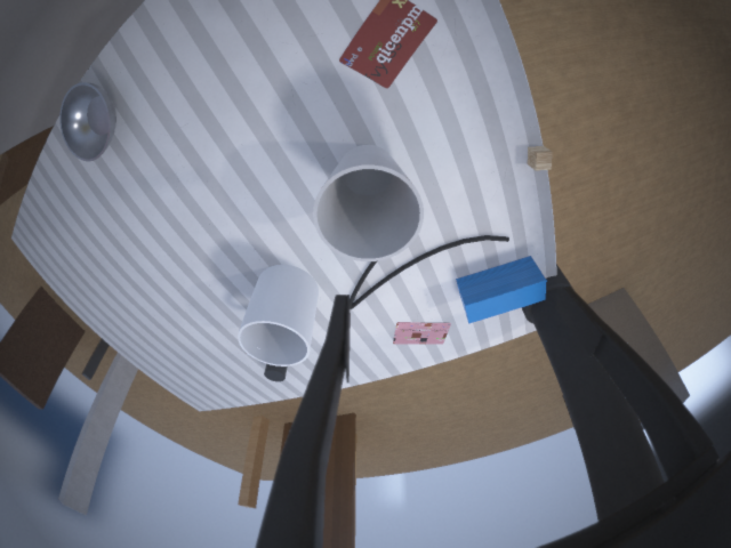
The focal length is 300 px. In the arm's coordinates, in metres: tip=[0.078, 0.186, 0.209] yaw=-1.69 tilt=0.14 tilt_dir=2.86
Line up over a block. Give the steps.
Block: pixel (501, 289)
Spot straight below the gripper: (407, 150)
Error right in the image ~ 0.126 m
Error up in the image ~ -0.152 m
Image right, in the arm's axes = (cos(yaw), sin(yaw)) = (cos(-1.69), sin(-1.69)) = (-0.119, -0.993)
Image up, in the arm's axes = (-sin(yaw), cos(yaw)) = (0.993, -0.119)
Move = error right * image right + error up * image up = 0.126 * (-0.119, -0.993) + (-0.152) * (0.993, -0.119) = (-0.166, -0.107) m
Target = tip + move = (0.078, 0.186) + (-0.166, -0.107) = (-0.088, 0.079) m
Length of the move = sqrt((-0.166)**2 + (-0.107)**2) = 0.197 m
Lined up before the move (within 0.02 m)? 0.197 >= 0.02, so no
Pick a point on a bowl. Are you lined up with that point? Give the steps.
Bowl: pixel (87, 120)
Spot straight below the gripper: (407, 150)
Error right in the image ~ -0.385 m
Error up in the image ~ 0.092 m
Image right, in the arm's axes = (cos(yaw), sin(yaw)) = (cos(-1.69), sin(-1.69)) = (-0.119, -0.993)
Image up, in the arm's axes = (-sin(yaw), cos(yaw)) = (0.993, -0.119)
Move = error right * image right + error up * image up = -0.385 * (-0.119, -0.993) + 0.092 * (0.993, -0.119) = (0.137, 0.371) m
Target = tip + move = (0.078, 0.186) + (0.137, 0.371) = (0.215, 0.557) m
Length of the move = sqrt(0.137**2 + 0.371**2) = 0.395 m
Lined up (within 0.02 m)? 0.395 >= 0.02, so no
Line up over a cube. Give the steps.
Cube: pixel (539, 158)
Spot straight below the gripper: (407, 150)
Error right in the image ~ 0.139 m
Error up in the image ~ 0.011 m (measured parallel to the ground, though from here the point appears below the landing spot)
Image right, in the arm's axes = (cos(yaw), sin(yaw)) = (cos(-1.69), sin(-1.69)) = (-0.119, -0.993)
Image up, in the arm's axes = (-sin(yaw), cos(yaw)) = (0.993, -0.119)
Move = error right * image right + error up * image up = 0.139 * (-0.119, -0.993) + 0.011 * (0.993, -0.119) = (-0.006, -0.139) m
Target = tip + move = (0.078, 0.186) + (-0.006, -0.139) = (0.072, 0.047) m
Length of the move = sqrt((-0.006)**2 + (-0.139)**2) = 0.139 m
Lined up before the move (within 0.02 m)? 0.139 >= 0.02, so no
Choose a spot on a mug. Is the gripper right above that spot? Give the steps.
Mug: pixel (282, 306)
Spot straight below the gripper: (407, 150)
Error right in the image ~ -0.134 m
Error up in the image ~ -0.147 m
Image right, in the arm's axes = (cos(yaw), sin(yaw)) = (cos(-1.69), sin(-1.69)) = (-0.119, -0.993)
Image up, in the arm's axes = (-sin(yaw), cos(yaw)) = (0.993, -0.119)
Move = error right * image right + error up * image up = -0.134 * (-0.119, -0.993) + (-0.147) * (0.993, -0.119) = (-0.130, 0.151) m
Target = tip + move = (0.078, 0.186) + (-0.130, 0.151) = (-0.052, 0.337) m
Length of the move = sqrt((-0.130)**2 + 0.151**2) = 0.199 m
Lined up (within 0.02 m)? 0.199 >= 0.02, so no
